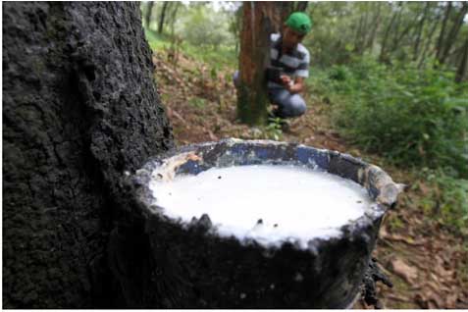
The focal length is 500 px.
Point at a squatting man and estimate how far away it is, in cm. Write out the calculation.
Pixel: (287, 67)
Opposite edges: (282, 118), (295, 12)
Span in the image = √((295 − 282)² + (118 − 12)²) = 107 px
True span ≈ 95.0 cm
Distance = focal length × true span / span in the image = 500 × 95.0 / 107 = 443.9 cm
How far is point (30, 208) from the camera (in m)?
1.691
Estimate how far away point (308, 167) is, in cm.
190.0
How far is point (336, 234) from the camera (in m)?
1.570
